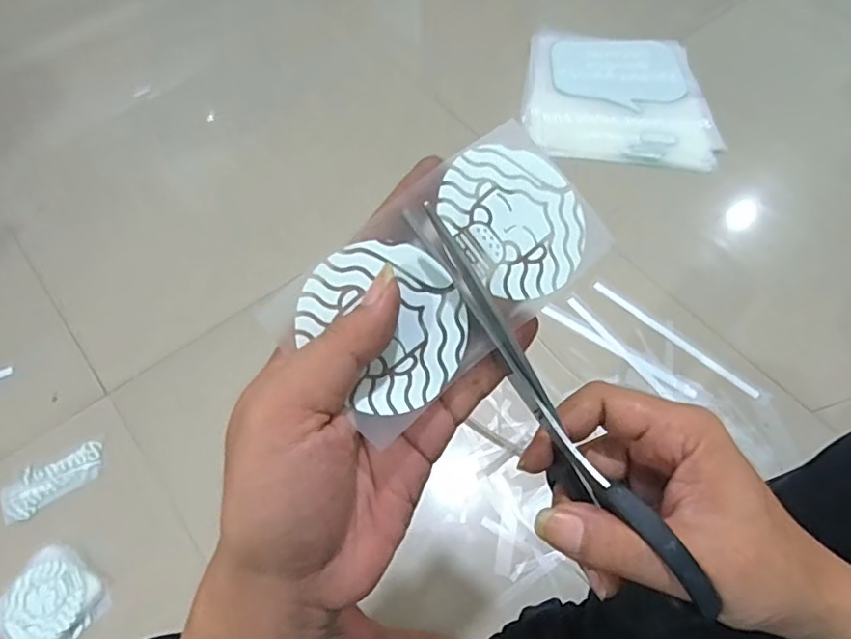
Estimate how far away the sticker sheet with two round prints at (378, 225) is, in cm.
23.7
